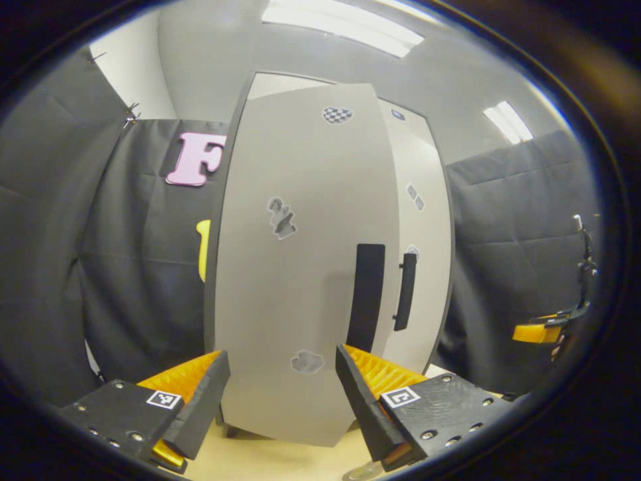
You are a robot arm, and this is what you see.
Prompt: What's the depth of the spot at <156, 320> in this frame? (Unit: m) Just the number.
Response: 0.423

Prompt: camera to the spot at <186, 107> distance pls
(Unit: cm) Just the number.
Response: 179.6

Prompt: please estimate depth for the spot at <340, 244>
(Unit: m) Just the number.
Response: 0.185

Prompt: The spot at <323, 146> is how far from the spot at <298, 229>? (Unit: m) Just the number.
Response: 0.101

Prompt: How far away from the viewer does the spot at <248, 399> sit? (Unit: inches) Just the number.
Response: 6.3

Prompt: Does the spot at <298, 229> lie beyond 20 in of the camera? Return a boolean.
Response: false

